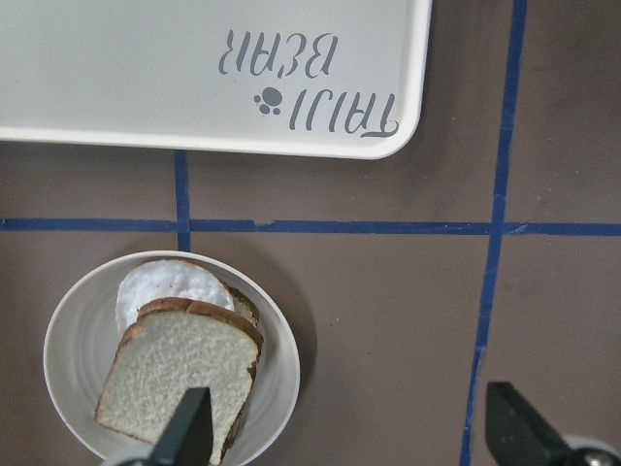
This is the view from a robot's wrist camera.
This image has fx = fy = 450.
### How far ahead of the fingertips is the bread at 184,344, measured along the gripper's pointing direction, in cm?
16 cm

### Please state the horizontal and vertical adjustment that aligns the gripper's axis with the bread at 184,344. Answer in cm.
Left by 10 cm, down by 4 cm

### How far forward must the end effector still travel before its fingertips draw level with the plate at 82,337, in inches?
8 in

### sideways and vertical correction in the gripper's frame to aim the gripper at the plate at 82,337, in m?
Left by 0.20 m, down by 0.05 m

